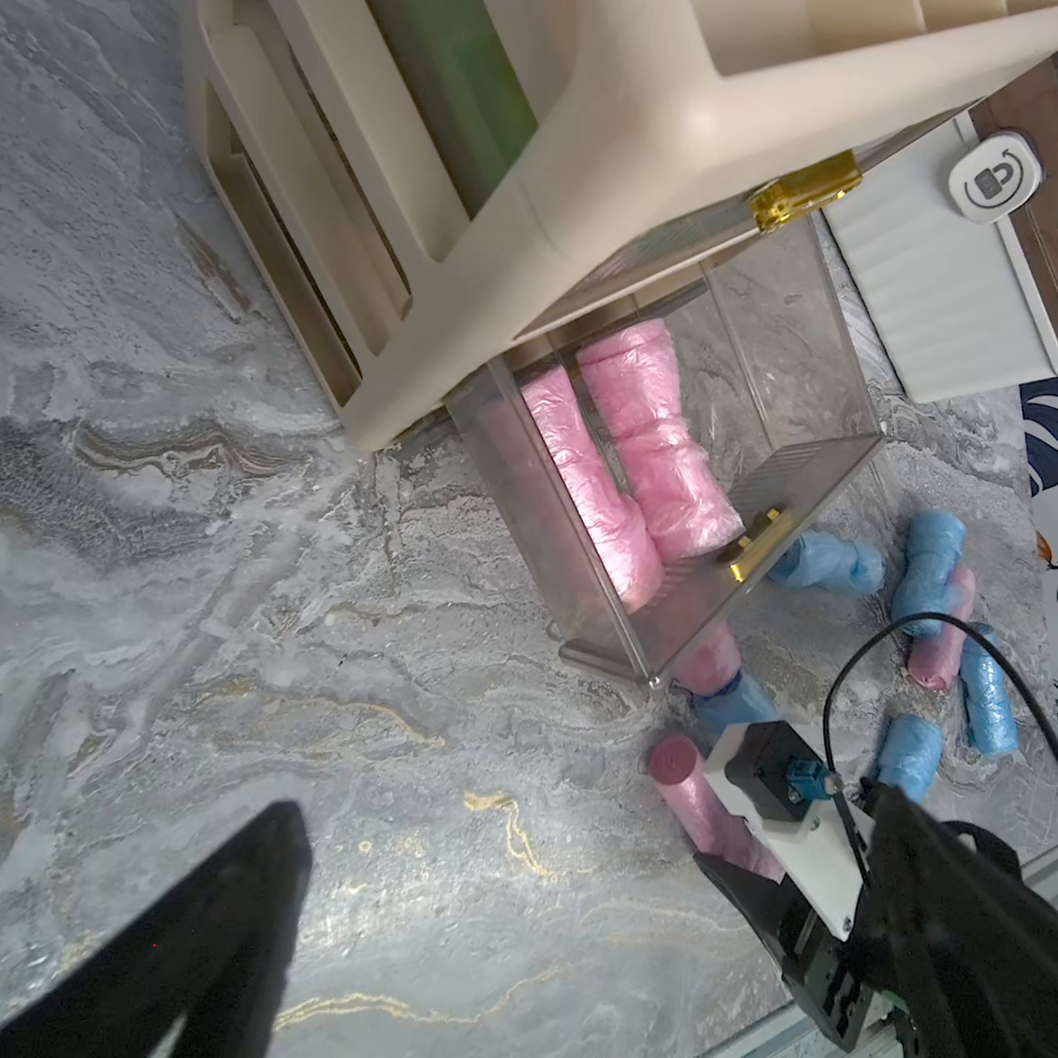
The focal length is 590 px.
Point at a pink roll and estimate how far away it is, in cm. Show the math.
Position in the image: (611, 516)
Opposite edges: (542, 375), (651, 598)
Apparent size = √((651 - 542)² + (598 - 375)²) = 248 px
Real size ≈ 10.4 cm
Distance from the camera = focal length × real size / apparent size = 590 × 10.4 / 248 = 24.7 cm
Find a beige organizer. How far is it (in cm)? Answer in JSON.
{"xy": [681, 97], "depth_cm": 8.9}
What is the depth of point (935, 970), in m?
0.09
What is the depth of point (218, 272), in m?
0.28
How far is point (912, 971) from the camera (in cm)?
9.2
